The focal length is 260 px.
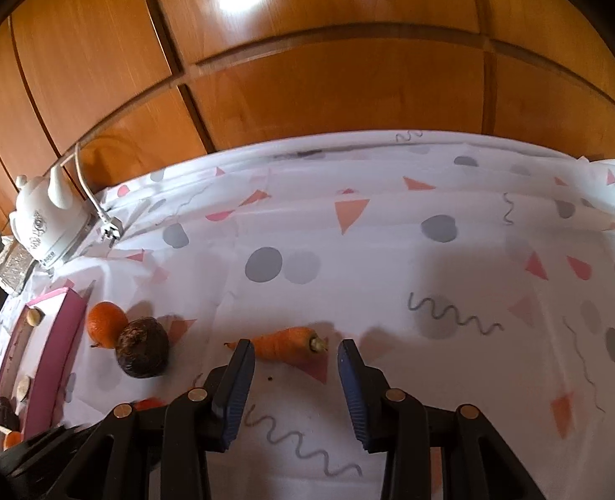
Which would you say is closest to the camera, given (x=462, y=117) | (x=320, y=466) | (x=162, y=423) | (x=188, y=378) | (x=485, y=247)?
(x=162, y=423)

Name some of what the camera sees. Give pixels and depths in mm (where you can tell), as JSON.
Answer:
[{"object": "white kettle", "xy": [46, 223]}, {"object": "cloth", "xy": [469, 278], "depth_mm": 150}, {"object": "carrot", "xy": [285, 348], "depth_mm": 129}]

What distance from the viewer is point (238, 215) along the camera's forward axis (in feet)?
0.668

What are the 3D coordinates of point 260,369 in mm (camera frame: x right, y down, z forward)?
(-27, 69, 136)

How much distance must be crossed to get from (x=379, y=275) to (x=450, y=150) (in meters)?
0.196

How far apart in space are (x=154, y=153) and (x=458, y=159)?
0.425 metres

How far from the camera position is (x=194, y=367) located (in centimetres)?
14.2

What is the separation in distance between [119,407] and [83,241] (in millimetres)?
441

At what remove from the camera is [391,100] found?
258mm

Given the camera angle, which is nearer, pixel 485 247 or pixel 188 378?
pixel 188 378

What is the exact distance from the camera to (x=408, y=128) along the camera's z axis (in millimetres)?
278

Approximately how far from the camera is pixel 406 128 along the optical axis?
279mm

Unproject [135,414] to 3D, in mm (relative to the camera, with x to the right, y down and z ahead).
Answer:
(-54, 50, 54)

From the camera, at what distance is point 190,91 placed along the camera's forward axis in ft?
0.903

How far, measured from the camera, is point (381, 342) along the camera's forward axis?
0.135 metres

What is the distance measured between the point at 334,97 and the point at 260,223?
18.8 centimetres

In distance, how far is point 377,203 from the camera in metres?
0.181

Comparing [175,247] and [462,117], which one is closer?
[175,247]
